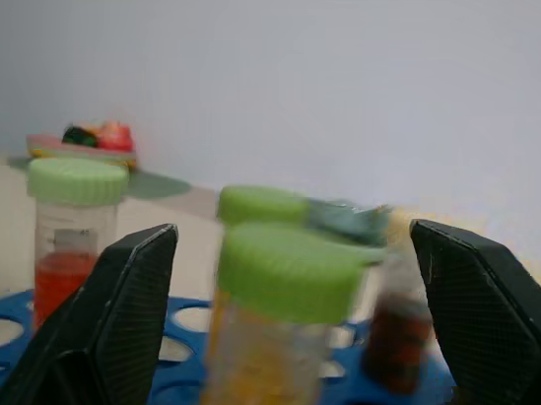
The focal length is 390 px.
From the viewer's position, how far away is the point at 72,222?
0.140m

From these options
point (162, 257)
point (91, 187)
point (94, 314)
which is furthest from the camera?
point (91, 187)

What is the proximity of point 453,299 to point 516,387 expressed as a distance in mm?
21

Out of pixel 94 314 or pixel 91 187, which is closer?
pixel 94 314

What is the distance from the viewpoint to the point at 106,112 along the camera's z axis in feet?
2.699

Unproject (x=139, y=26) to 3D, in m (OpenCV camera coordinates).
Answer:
(-0.261, -0.351, 0.772)

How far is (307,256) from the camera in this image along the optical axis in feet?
0.298

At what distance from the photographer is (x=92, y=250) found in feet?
0.478

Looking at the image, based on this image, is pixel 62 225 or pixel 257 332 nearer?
pixel 257 332

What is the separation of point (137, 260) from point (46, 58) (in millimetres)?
955

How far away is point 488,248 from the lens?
0.076 metres

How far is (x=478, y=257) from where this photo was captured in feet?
0.244

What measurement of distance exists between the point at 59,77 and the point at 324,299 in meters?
0.938

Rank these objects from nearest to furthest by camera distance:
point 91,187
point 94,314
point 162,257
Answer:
1. point 94,314
2. point 162,257
3. point 91,187

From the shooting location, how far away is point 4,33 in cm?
85.6

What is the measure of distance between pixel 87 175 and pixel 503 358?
12.9 centimetres

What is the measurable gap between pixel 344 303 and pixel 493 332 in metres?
0.032

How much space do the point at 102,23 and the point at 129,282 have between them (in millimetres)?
877

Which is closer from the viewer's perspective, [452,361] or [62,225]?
[452,361]

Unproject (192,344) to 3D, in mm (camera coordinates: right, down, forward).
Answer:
(-34, 61, 166)

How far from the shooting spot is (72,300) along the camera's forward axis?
0.063 metres

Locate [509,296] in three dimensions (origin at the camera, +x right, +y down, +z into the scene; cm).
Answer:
(3.9, 1.5, 6.5)

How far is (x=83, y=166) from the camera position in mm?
147
